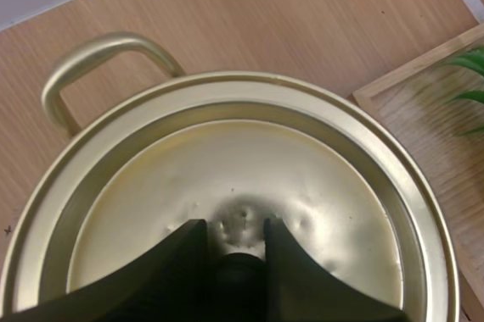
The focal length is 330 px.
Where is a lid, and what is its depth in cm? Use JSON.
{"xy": [230, 149], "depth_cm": 13.8}
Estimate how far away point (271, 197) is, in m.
0.14
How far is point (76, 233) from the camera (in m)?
0.13
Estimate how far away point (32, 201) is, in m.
0.12
